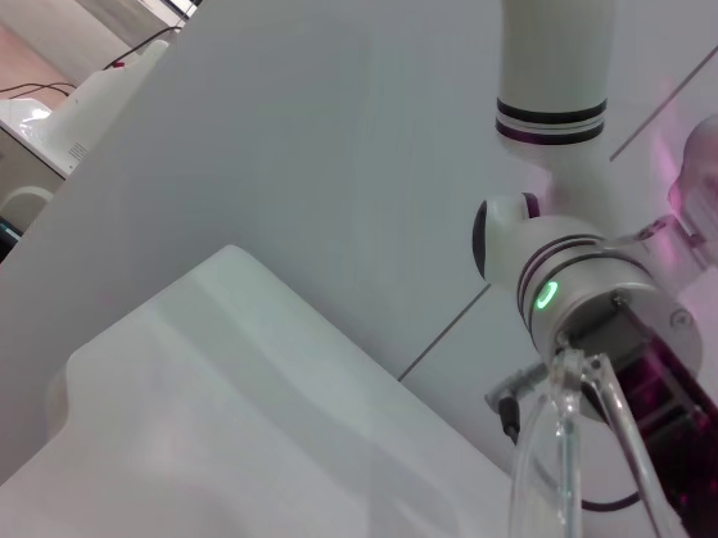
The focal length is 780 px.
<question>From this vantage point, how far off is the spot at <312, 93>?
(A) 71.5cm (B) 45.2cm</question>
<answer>A</answer>
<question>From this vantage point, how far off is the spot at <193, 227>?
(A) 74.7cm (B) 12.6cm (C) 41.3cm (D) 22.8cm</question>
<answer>A</answer>
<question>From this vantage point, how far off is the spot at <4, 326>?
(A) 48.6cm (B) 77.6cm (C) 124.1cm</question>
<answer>B</answer>
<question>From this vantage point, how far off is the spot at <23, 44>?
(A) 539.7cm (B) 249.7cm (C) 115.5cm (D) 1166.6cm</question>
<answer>B</answer>
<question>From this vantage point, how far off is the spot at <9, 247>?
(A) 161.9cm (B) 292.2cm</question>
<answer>A</answer>
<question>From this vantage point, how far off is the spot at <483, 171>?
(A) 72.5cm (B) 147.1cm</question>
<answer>A</answer>
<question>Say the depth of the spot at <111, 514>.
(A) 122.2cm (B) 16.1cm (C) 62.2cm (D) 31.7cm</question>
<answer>D</answer>
